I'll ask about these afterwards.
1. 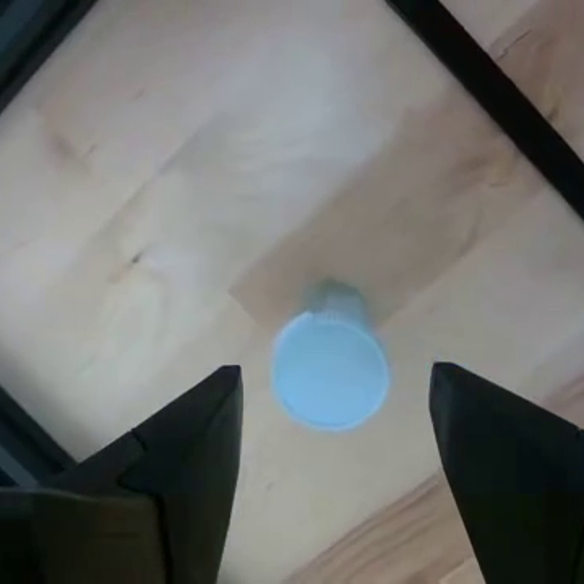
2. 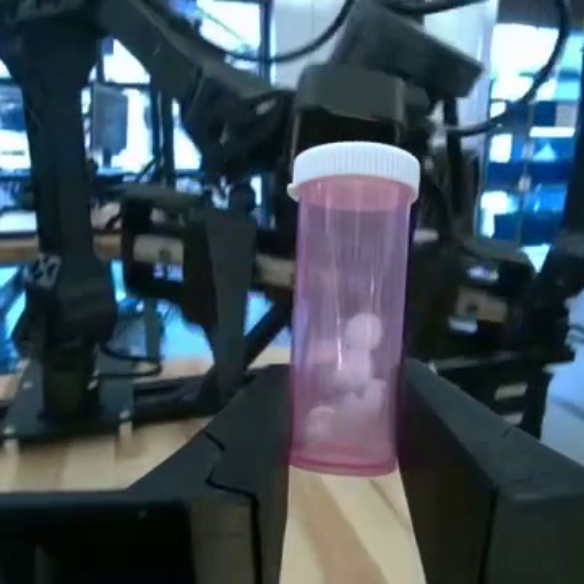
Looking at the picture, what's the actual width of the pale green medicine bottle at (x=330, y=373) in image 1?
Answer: Side to side, the width of the pale green medicine bottle at (x=330, y=373) in image 1 is about 26 millimetres.
